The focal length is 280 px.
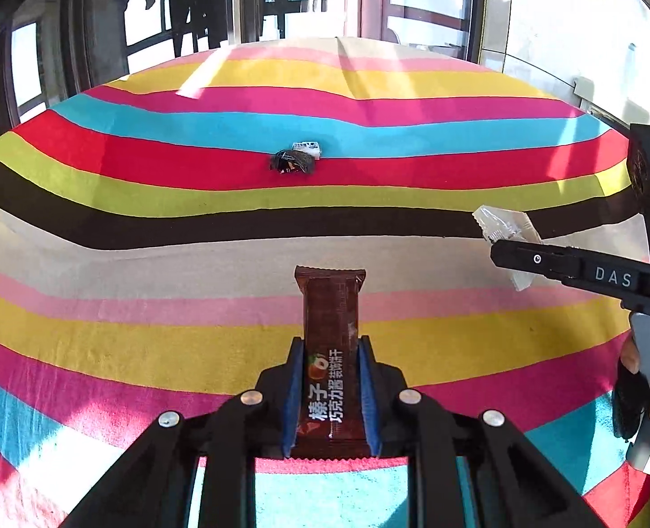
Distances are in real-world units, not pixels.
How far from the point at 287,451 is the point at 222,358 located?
0.097 m

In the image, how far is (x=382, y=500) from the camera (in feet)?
0.300

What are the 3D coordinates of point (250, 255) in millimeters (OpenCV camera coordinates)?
(-58, -7, 209)

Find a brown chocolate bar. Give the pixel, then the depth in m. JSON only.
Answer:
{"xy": [331, 342], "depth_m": 0.114}

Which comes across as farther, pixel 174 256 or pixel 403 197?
pixel 403 197

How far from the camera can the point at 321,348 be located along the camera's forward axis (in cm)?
11.2

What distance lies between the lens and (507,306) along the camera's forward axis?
0.564ft

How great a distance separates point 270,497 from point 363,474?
0.151ft

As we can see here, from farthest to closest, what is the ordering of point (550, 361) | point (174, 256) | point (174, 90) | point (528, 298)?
point (174, 90)
point (174, 256)
point (528, 298)
point (550, 361)

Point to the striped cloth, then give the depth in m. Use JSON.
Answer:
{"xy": [154, 349], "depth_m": 0.147}

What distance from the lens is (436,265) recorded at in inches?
7.95

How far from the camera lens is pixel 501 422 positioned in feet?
0.187

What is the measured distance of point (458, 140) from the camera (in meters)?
0.328

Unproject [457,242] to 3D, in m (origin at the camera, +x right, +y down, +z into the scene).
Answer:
(0.116, -0.020, 0.222)

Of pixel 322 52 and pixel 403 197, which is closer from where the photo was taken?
pixel 403 197

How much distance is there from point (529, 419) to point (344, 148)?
1.142 ft

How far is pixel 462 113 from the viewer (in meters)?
0.330

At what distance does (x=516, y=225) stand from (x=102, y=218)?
37.6 centimetres

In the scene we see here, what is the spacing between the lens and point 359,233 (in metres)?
0.228
